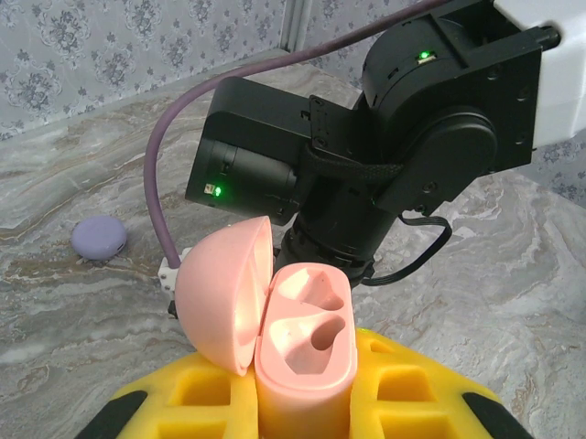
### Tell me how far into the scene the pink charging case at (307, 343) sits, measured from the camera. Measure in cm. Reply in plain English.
Looking through the camera, the pink charging case at (307, 343) is about 7.8 centimeters away.

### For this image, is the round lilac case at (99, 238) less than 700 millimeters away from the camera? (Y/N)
Y

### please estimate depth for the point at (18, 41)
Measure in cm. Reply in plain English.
The camera is separated from the point at (18, 41) by 41.9 centimeters.

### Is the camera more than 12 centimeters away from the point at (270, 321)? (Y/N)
N

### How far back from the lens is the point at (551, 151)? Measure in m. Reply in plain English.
The camera is separated from the point at (551, 151) by 0.647 meters.

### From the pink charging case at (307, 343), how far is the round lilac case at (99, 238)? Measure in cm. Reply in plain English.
The distance separating the pink charging case at (307, 343) and the round lilac case at (99, 238) is roughly 33.6 centimeters.

